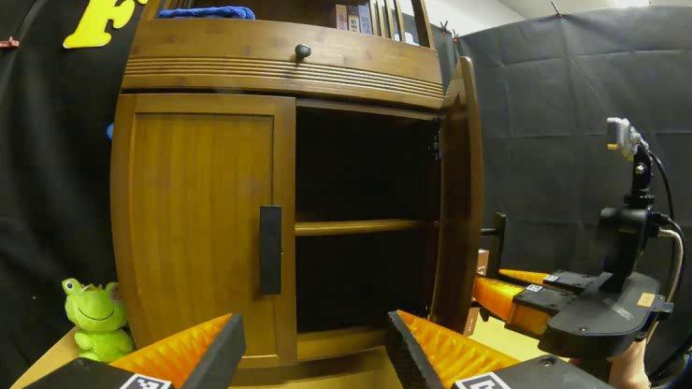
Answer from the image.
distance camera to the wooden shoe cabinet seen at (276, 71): 43 centimetres.
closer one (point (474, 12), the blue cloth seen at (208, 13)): The blue cloth seen at (208, 13).
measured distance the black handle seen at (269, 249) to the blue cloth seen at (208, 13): 49 centimetres.
